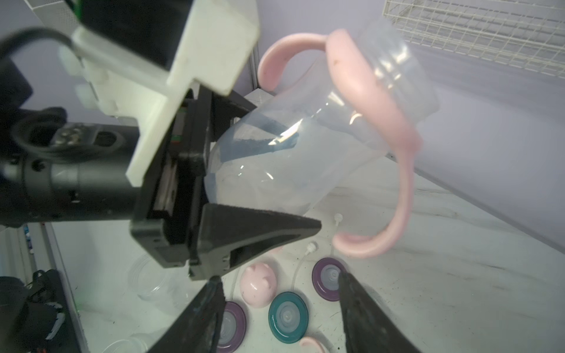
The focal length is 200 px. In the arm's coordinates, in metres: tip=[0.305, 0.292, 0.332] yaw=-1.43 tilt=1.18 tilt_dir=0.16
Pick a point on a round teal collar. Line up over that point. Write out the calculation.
Round teal collar: pixel (287, 316)
Going straight down, the gripper lands at: (284, 335)
Error right in the picture ≈ 0.005 m
Error up in the picture ≈ 0.022 m
Picture right, in the arm's axes = (cos(yaw), sin(yaw)) = (cos(-1.43), sin(-1.43)) = (0.140, -0.990)
Picture up, in the arm's axes = (-sin(yaw), cos(yaw)) = (0.990, 0.140)
Move = error right × picture right + error up × picture up = 0.005 × (0.140, -0.990) + 0.022 × (0.990, 0.140) = (0.022, -0.002) m
New position = tip + move = (0.305, 0.292) + (0.022, -0.002) = (0.327, 0.290) m
Distance to move = √(0.022² + (-0.002)²) = 0.022 m
Lined up before the move (within 0.02 m)? 0.022 ≥ 0.02, so no
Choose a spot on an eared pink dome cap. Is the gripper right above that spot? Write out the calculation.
Eared pink dome cap: pixel (258, 287)
Going straight down, the gripper lands at: (284, 335)
Error right in the picture ≈ -0.044 m
Error up in the picture ≈ 0.058 m
Picture right, in the arm's axes = (cos(yaw), sin(yaw)) = (cos(-1.43), sin(-1.43)) = (0.140, -0.990)
Picture up, in the arm's axes = (-sin(yaw), cos(yaw)) = (0.990, 0.140)
Move = error right × picture right + error up × picture up = -0.044 × (0.140, -0.990) + 0.058 × (0.990, 0.140) = (0.051, 0.052) m
New position = tip + move = (0.305, 0.292) + (0.051, 0.052) = (0.356, 0.344) m
Distance to move = √(0.051² + 0.052²) = 0.073 m
Lined up (within 0.02 m)? 0.073 ≥ 0.02, so no
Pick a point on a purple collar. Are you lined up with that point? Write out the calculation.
Purple collar: pixel (328, 280)
Going straight down, the gripper lands at: (284, 335)
Error right in the picture ≈ 0.082 m
Error up in the picture ≈ 0.076 m
Picture right, in the arm's axes = (cos(yaw), sin(yaw)) = (cos(-1.43), sin(-1.43)) = (0.140, -0.990)
Picture up, in the arm's axes = (-sin(yaw), cos(yaw)) = (0.990, 0.140)
Move = error right × picture right + error up × picture up = 0.082 × (0.140, -0.990) + 0.076 × (0.990, 0.140) = (0.087, -0.071) m
New position = tip + move = (0.305, 0.292) + (0.087, -0.071) = (0.392, 0.221) m
Distance to move = √(0.087² + (-0.071)²) = 0.112 m
Lined up (within 0.02 m)? 0.112 ≥ 0.02, so no
